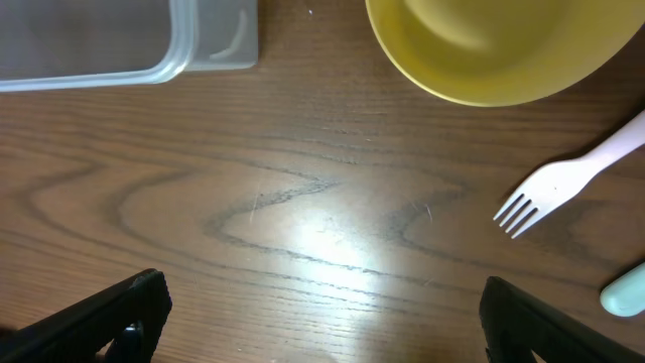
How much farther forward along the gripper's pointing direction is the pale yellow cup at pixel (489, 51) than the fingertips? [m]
0.126 m.
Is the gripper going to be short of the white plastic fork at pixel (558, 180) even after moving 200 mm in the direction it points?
No.
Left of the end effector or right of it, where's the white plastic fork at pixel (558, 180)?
Right.
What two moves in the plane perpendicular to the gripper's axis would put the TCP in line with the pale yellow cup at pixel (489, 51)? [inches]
3.7 in to the right, then 2.4 in up.
